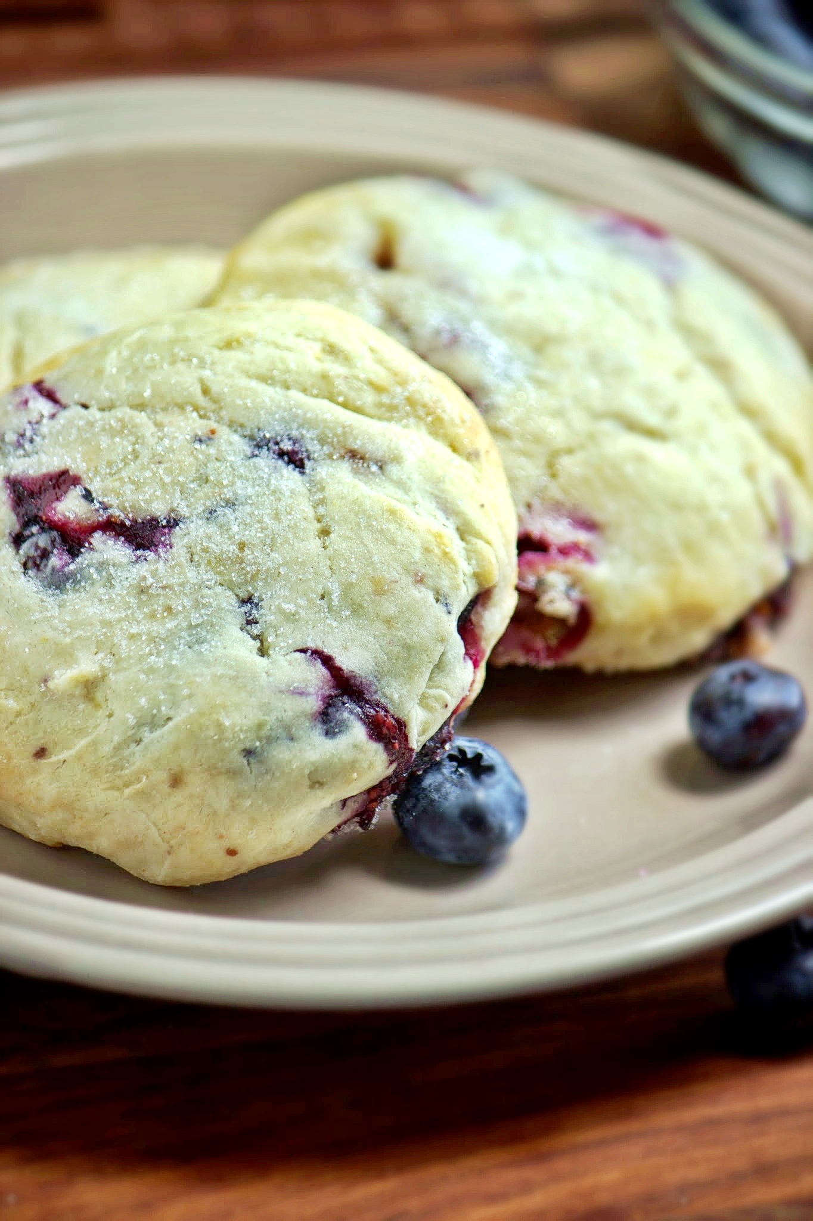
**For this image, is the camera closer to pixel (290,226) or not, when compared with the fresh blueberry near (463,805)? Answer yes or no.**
no

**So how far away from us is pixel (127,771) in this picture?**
approximately 19.6 cm

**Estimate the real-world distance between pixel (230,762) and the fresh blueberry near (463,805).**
approximately 2.8 cm

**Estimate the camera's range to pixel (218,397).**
approximately 21.0 cm

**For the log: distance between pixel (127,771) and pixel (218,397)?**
approximately 4.4 cm

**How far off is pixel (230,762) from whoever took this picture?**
approximately 19.5 cm

